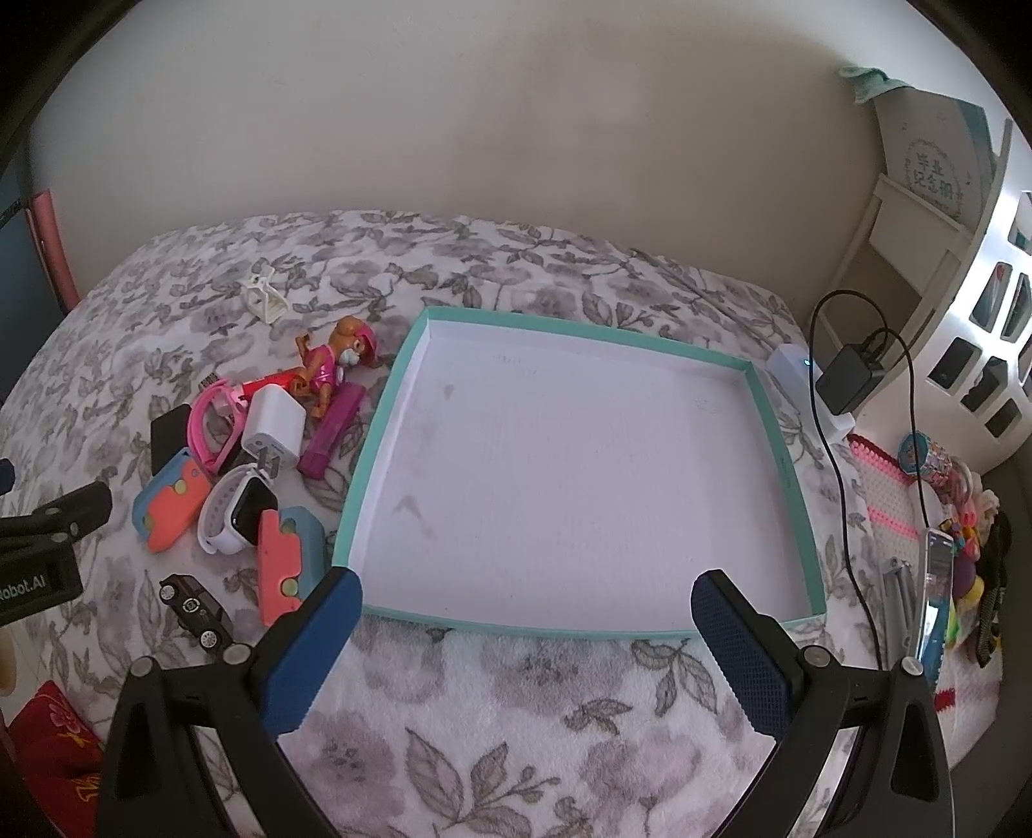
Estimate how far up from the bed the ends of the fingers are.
8.7 cm.
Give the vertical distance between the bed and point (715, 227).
5.3 cm.
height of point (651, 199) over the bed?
6.4 cm.
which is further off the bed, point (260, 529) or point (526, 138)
Point (526, 138).
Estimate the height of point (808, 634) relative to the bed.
0.0 cm.
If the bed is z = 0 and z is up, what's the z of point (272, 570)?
1.8 cm.
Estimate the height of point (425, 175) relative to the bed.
4.8 cm.
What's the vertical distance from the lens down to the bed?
21.3 cm.
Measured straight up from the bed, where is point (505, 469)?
0.0 cm.
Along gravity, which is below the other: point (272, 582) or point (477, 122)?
Point (272, 582).
